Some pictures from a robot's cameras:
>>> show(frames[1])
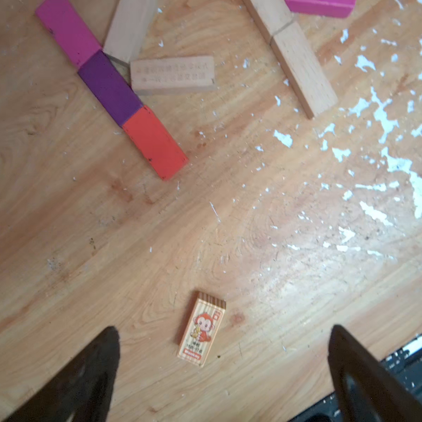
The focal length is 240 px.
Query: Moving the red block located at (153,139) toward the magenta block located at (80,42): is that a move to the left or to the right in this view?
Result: Left
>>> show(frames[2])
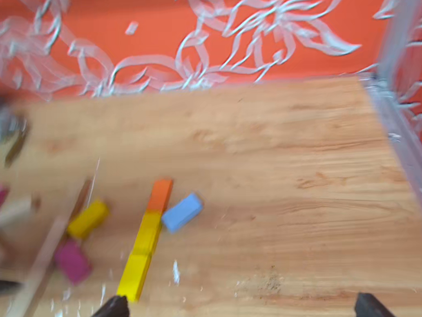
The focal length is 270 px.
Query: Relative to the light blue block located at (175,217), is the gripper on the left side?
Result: No
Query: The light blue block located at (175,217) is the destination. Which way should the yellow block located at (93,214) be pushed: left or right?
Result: Right
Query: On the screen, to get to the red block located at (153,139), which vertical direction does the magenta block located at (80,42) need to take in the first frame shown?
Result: Down
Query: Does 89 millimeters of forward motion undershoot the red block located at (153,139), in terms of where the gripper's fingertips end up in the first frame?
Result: Yes
